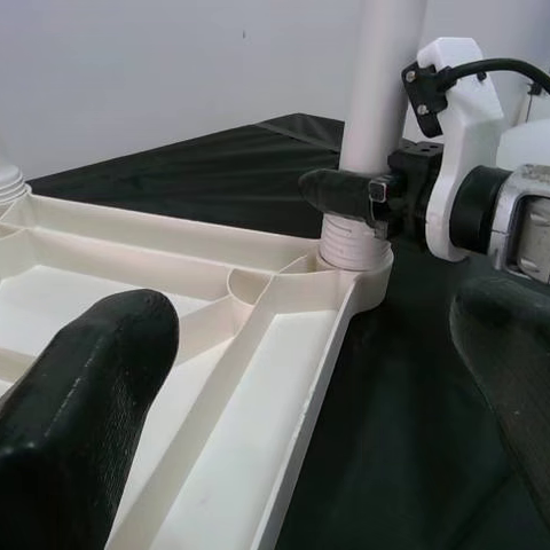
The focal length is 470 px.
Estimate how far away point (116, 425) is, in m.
0.071
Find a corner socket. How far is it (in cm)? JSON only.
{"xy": [352, 246], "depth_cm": 32.2}
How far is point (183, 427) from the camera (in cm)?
23.3
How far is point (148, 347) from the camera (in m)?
0.084
